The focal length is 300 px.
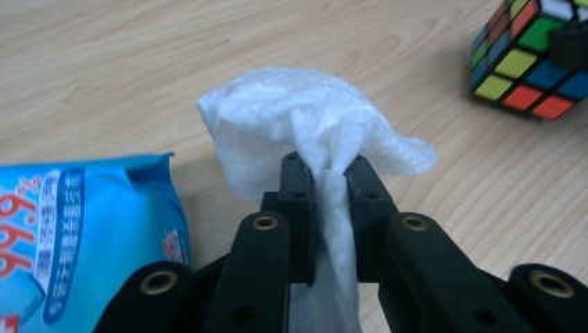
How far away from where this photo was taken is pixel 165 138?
0.168 metres

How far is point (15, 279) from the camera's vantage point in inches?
2.79

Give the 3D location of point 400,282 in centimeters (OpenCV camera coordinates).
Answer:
(2.3, 2.5, 6.4)

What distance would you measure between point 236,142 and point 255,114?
0.017 metres

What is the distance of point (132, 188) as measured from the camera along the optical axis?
86 millimetres

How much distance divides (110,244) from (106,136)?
0.111 m

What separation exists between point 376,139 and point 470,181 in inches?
3.93

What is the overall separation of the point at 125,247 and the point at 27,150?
0.127 meters

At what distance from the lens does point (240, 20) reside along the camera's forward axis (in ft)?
0.767

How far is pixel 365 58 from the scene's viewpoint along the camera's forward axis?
0.220 metres

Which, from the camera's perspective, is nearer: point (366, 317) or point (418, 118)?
point (366, 317)

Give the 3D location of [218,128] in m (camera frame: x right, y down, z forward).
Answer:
(-0.027, -0.014, 0.111)

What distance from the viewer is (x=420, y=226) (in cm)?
7.0

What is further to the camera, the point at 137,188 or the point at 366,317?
the point at 366,317

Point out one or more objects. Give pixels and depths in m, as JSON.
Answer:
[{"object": "pack", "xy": [70, 222], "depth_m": 0.077}, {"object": "white wet wipe", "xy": [305, 118], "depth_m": 0.098}]

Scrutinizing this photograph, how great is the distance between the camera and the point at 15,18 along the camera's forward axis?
0.214 meters

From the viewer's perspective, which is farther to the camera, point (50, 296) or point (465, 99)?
point (465, 99)

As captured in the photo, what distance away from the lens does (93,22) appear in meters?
0.218
